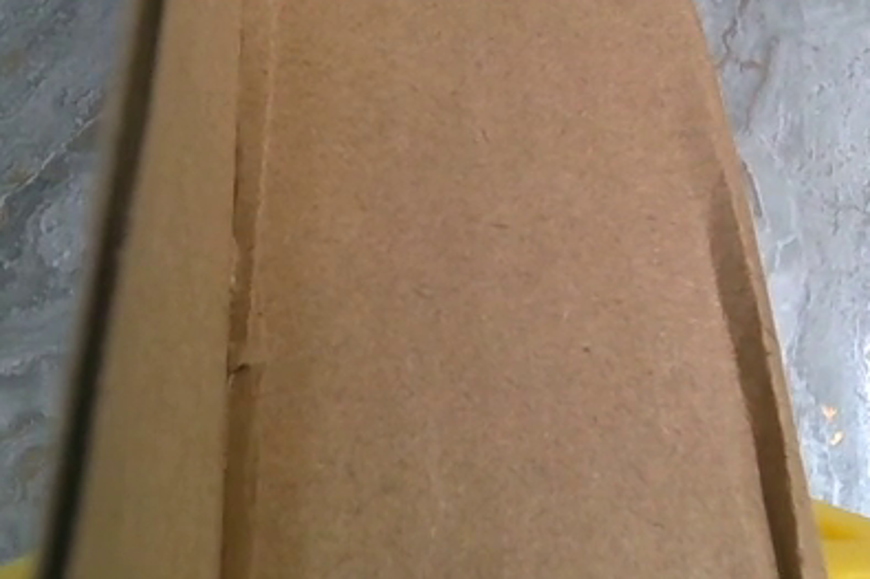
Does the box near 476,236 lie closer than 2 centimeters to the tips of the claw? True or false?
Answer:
False.
